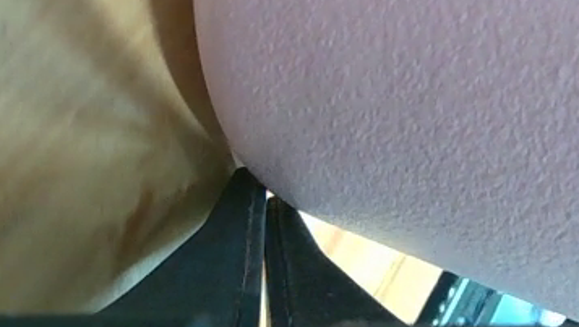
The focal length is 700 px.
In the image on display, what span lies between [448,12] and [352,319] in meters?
0.038

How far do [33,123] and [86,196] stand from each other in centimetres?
1.8

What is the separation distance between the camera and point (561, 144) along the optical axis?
8.6cm

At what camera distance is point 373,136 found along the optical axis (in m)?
0.098

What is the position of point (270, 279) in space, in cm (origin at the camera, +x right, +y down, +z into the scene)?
(-0.3, 1.6, 10.0)

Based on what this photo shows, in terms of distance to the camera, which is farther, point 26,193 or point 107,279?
point 107,279

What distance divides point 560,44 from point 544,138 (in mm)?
12

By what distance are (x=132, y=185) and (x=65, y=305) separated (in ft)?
0.073

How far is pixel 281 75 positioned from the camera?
0.102 meters

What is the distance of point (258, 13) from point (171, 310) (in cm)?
4.3

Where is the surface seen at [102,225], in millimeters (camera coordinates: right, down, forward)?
(-31, 10, 116)

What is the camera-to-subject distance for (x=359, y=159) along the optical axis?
0.336ft

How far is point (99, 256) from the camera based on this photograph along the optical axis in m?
0.119

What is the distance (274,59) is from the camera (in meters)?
0.101

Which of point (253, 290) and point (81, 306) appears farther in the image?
point (81, 306)

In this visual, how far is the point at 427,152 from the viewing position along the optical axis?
9.6 centimetres

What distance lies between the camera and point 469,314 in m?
0.387

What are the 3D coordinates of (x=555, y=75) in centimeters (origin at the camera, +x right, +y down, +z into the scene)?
(3.1, -1.0, 8.2)

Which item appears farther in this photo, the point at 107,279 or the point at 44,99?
the point at 107,279

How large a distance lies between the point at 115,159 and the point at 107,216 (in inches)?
0.41

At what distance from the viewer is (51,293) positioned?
0.112m
